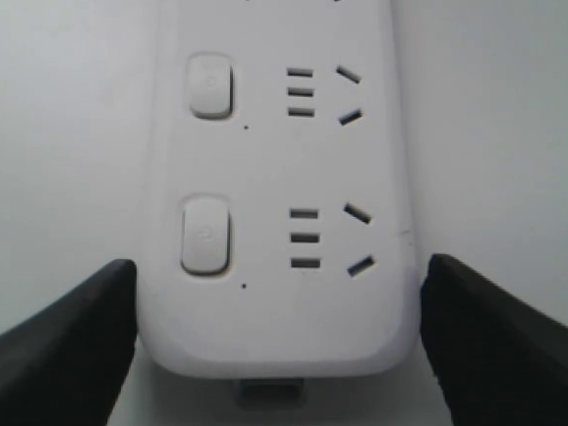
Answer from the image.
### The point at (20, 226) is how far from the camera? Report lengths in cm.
14 cm

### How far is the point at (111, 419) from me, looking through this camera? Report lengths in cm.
6 cm

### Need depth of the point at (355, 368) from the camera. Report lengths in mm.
116 mm

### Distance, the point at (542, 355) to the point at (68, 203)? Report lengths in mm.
126 mm

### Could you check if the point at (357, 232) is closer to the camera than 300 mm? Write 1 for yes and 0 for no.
1

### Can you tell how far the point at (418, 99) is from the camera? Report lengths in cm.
17 cm

